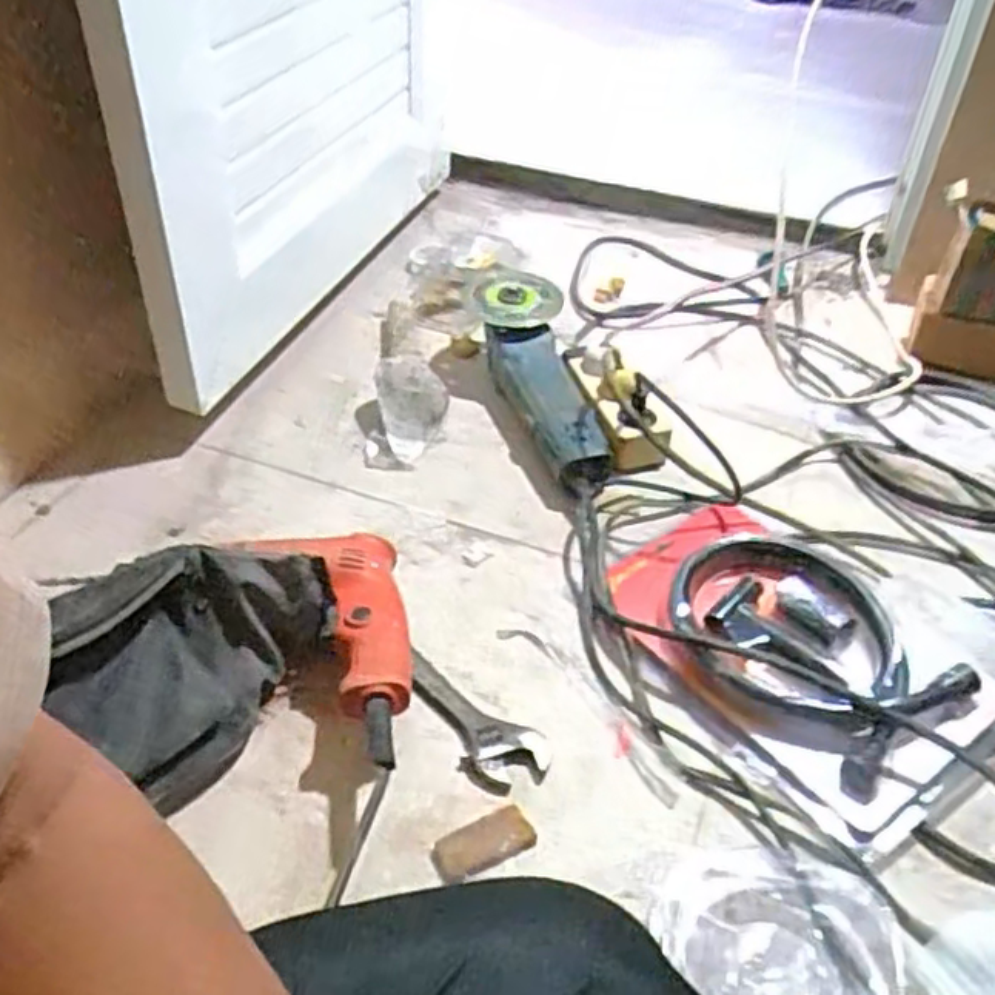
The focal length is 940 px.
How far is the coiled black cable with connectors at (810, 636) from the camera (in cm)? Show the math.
Endpoints: (681, 566), (915, 699)
Physical span ≈ 20.2 cm
Span in the image = sqrt((915 - 681)^2 + (699 - 566)^2) = 269 px
Distance from the camera = focal length * physical span / span in the image = 940 * 20.2 / 269 = 70.6 cm
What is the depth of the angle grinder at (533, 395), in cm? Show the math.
Endpoints: (505, 269), (576, 495)
Physical span ≈ 23.4 cm
Span in the image = sqrt((576 - 505)^2 + (495 - 269)^2) = 237 px
Distance from the camera = focal length * physical span / span in the image = 940 * 23.4 / 237 = 92.8 cm
